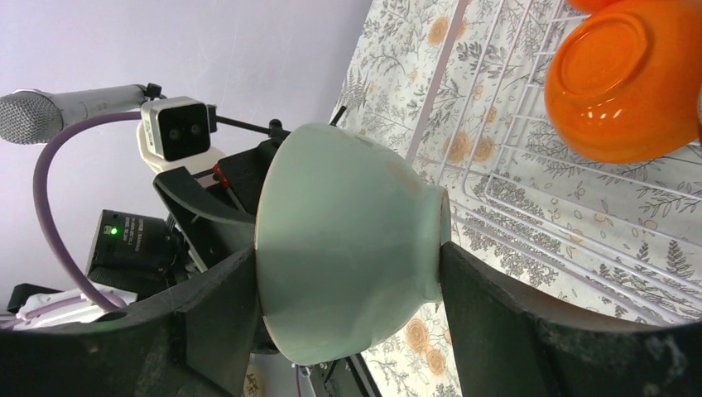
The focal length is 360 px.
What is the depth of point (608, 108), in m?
0.226
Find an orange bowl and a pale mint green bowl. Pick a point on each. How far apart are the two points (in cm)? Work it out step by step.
Orange bowl: pixel (625, 70), depth: about 21.3 cm
Pale mint green bowl: pixel (354, 218), depth: about 13.1 cm
Offset in the image plane: about 18.4 cm
Depth offset = 21.3 - 13.1 = 8.2 cm
Straight-line distance = sqrt(offset in the image plane^2 + depth offset^2) = sqrt(18.4^2 + 8.2^2) = 20.1 cm
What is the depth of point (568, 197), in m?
0.312
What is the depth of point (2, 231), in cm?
68.6
